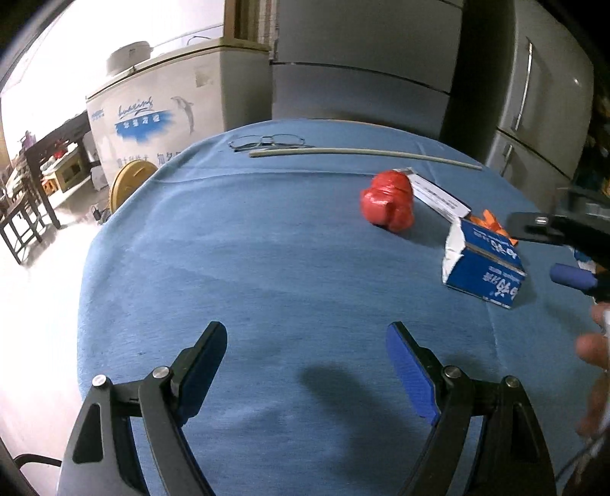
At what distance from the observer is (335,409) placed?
0.117 m

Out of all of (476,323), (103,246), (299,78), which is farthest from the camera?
(299,78)

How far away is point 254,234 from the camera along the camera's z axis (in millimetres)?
216

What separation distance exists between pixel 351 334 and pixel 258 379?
0.222ft

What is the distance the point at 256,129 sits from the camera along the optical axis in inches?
18.18

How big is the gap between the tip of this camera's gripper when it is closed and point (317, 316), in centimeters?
3.2

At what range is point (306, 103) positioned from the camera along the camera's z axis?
640 millimetres

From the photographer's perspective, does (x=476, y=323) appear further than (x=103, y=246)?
No

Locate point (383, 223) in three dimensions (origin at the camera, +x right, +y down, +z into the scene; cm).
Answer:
(7.7, -3.8, 21.8)

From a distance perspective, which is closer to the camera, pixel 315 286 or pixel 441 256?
pixel 315 286

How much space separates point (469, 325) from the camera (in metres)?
0.157

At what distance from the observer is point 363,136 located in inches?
18.26

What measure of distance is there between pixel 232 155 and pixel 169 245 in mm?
221

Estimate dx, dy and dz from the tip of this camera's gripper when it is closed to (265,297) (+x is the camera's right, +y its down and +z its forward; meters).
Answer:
(-0.028, -0.009, 0.039)

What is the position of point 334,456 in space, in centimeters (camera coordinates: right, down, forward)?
(1.7, 10.8, 9.7)

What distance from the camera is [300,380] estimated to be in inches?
5.09

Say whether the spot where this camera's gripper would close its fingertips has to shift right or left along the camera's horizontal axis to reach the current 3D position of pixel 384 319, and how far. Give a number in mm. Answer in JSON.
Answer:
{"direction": "right", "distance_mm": 59}

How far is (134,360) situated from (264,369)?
9.6 cm

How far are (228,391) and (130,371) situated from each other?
0.246 feet

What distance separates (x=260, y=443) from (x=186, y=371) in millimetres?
71

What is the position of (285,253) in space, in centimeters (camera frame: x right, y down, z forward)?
(-1.6, -0.7, 20.1)

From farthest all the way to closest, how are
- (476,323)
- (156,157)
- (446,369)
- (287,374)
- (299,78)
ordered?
(156,157)
(299,78)
(476,323)
(287,374)
(446,369)

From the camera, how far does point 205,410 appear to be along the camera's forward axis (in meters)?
0.110

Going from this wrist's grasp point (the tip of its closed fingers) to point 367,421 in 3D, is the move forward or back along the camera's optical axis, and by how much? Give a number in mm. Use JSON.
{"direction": "back", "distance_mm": 19}

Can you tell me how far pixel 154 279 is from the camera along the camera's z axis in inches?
6.80

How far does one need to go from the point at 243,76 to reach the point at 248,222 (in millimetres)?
953

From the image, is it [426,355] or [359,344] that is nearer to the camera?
[426,355]
